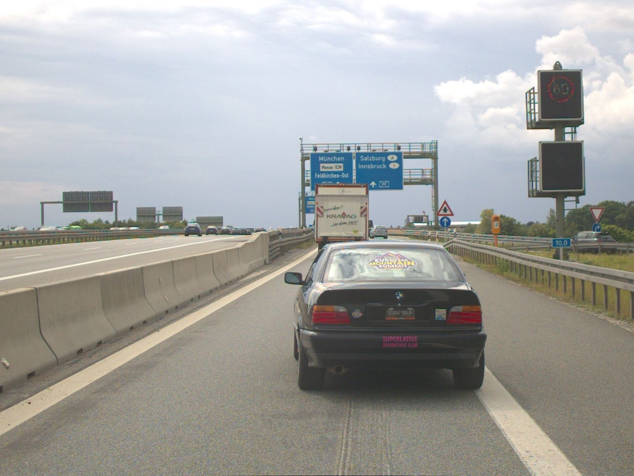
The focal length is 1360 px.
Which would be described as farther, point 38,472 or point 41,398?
point 41,398

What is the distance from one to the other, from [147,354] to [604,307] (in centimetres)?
1301

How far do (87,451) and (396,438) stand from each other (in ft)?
7.15

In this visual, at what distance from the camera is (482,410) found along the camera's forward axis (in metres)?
11.2

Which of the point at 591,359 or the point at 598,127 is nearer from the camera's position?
the point at 591,359

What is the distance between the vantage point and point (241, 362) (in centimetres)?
1488

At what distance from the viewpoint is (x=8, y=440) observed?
947 centimetres

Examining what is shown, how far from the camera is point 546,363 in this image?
15.0 meters

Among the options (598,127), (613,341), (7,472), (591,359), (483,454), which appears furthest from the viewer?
(598,127)

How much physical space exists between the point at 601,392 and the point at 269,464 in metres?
4.77

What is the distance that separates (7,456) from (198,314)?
1366 centimetres

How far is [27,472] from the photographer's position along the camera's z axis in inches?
326

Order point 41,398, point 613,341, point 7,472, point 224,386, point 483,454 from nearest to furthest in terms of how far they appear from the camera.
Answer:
1. point 7,472
2. point 483,454
3. point 41,398
4. point 224,386
5. point 613,341

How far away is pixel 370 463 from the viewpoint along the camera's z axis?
28.2 ft

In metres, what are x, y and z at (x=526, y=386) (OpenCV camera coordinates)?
(1.97, 1.39, 12.80)

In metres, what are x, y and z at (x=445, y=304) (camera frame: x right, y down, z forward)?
(1.05, 0.54, 11.03)

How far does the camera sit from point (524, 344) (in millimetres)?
17242

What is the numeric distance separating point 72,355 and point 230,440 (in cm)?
526

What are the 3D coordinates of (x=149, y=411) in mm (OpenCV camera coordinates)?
(-1349, 1381, 10936)

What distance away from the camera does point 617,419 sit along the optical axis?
35.0 ft

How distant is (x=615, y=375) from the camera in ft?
45.5

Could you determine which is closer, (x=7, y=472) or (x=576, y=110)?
(x=7, y=472)

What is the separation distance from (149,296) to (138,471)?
1225 centimetres
